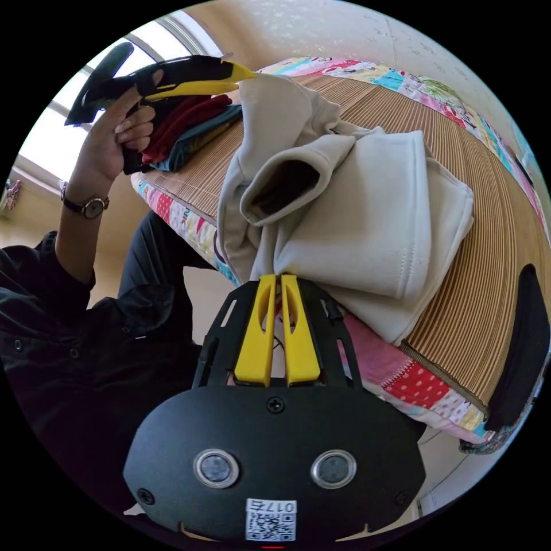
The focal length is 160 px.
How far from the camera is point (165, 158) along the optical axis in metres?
0.320

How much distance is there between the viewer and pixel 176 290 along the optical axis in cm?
33.8

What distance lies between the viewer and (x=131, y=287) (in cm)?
30.5

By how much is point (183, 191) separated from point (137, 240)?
0.649 ft

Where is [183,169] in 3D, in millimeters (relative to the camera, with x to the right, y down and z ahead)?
(-259, -312, 345)

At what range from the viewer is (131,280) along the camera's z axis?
313 mm

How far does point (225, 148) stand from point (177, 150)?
162 mm

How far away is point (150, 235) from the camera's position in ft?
1.152

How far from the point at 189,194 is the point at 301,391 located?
392 millimetres

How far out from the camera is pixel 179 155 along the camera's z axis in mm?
330

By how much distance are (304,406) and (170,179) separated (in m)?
0.547

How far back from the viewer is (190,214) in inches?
11.03

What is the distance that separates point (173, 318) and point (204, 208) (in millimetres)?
238

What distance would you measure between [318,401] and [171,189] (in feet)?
1.617

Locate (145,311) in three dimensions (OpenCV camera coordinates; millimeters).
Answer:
(-285, 68, 282)

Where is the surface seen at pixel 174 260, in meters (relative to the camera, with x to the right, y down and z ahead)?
(-0.261, -0.050, 0.367)

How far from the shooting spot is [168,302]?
31.1 centimetres

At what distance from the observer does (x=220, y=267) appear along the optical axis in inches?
9.45
